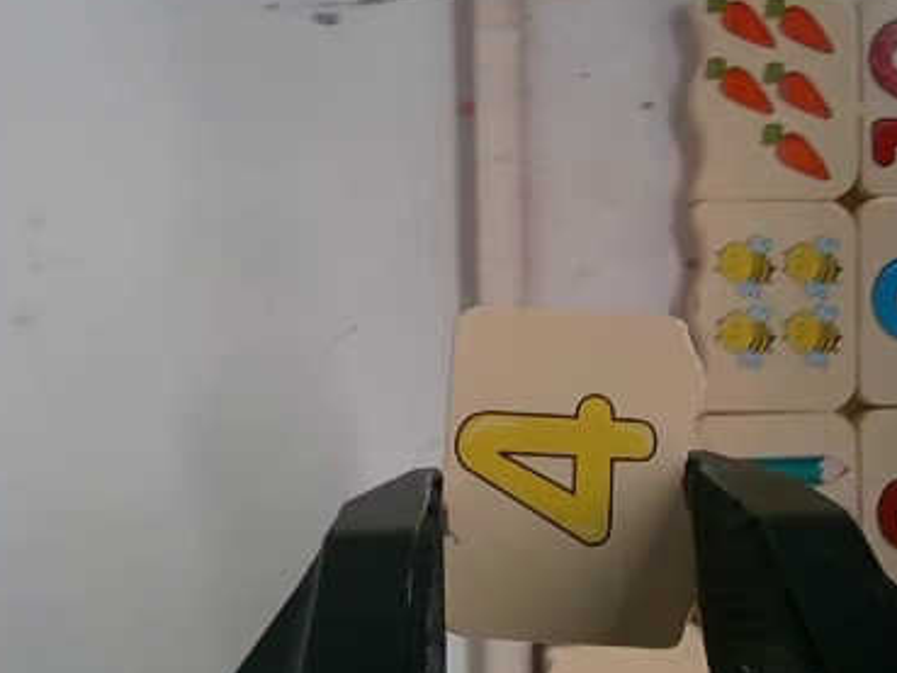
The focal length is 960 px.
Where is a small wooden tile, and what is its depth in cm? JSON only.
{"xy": [774, 88], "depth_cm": 16.1}
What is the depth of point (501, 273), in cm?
16.1
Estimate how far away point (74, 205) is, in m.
0.160
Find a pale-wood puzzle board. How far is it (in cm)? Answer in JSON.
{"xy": [584, 156], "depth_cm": 16.2}
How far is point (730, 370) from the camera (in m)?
0.161
